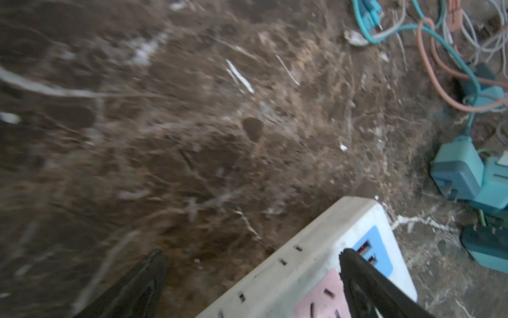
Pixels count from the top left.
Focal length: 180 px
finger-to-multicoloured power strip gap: 2.6 cm
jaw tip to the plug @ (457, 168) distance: 22.6 cm
